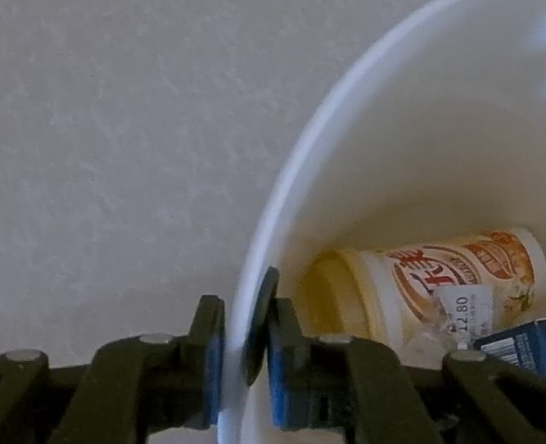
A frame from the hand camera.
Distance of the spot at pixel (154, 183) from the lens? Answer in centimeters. 39.7 centimeters
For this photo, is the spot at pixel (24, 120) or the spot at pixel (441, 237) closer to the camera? the spot at pixel (441, 237)
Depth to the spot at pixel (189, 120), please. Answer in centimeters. 40.7 centimeters
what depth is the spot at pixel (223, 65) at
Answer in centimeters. 41.7 centimeters
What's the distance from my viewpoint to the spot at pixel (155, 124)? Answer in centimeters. 40.6 centimeters
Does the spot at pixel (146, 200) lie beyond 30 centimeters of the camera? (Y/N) Y
